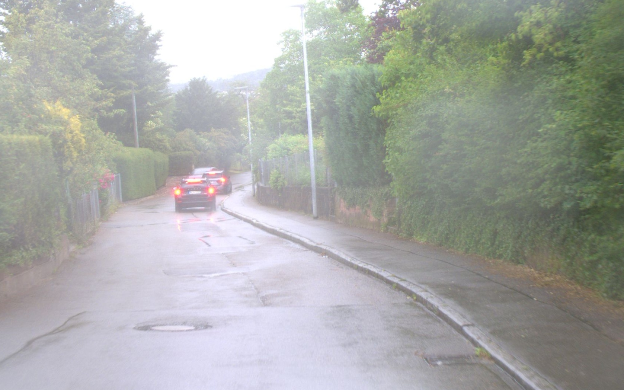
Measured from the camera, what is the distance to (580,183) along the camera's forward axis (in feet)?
42.4

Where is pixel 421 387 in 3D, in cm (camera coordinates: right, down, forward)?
(77, 136, 903)

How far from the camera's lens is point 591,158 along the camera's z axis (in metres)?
11.5

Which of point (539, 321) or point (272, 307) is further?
point (272, 307)

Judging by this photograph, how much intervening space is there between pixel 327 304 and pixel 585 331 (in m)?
4.60

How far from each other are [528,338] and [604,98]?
86.7 inches

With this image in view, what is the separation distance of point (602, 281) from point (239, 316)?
3.96 meters

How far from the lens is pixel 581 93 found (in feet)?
42.3

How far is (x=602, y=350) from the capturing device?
9929 millimetres

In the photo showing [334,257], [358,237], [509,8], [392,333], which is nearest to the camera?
[392,333]

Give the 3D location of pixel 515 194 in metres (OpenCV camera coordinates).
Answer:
(2.47, 0.00, 15.53)

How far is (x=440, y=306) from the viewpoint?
45.3ft

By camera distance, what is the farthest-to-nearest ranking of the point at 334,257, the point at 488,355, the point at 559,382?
the point at 334,257, the point at 488,355, the point at 559,382

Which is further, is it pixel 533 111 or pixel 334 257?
pixel 334 257

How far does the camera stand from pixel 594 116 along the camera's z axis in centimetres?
1103

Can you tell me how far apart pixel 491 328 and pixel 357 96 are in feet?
53.6

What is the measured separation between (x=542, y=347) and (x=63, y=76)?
21.8m

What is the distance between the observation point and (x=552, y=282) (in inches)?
585

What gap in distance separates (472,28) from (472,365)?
18.6ft

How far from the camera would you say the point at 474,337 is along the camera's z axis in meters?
11.3

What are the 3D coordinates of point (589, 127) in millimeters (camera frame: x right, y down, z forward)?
(2559, -619, 11748)

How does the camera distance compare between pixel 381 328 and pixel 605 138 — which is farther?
pixel 381 328

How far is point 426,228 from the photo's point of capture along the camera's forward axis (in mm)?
23241
